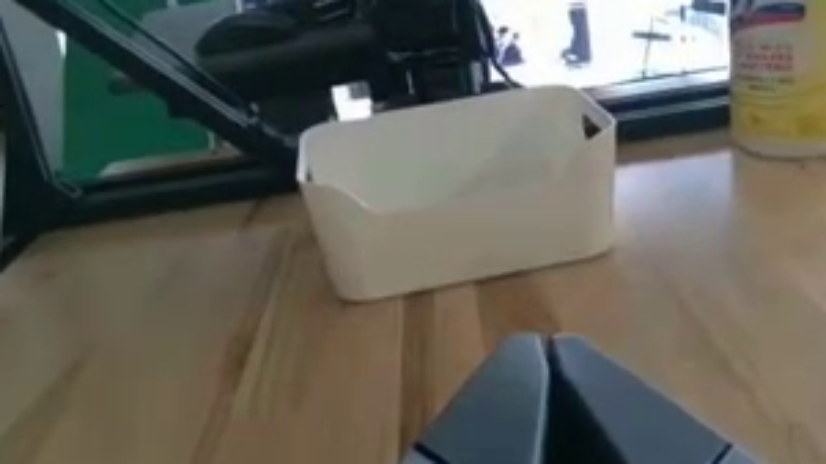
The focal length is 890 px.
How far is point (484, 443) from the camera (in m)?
0.075
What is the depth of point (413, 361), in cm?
47.6
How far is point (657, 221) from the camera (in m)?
0.601
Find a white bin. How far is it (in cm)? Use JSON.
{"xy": [492, 223], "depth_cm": 53.4}
